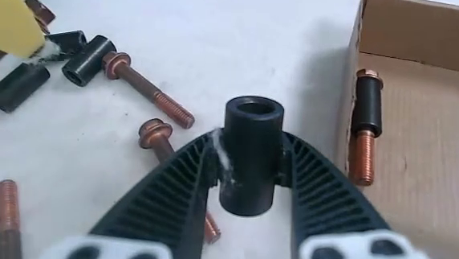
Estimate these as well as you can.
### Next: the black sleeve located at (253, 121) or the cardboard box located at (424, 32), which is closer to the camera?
The black sleeve.

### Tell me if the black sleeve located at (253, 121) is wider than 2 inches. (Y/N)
N.

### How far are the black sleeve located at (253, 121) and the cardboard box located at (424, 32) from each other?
19.6 centimeters.

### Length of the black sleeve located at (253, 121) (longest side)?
4.2 centimeters.

